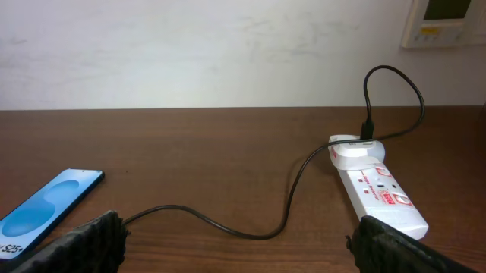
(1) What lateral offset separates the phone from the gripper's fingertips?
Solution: 264 millimetres left.
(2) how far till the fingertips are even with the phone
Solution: 162 millimetres.
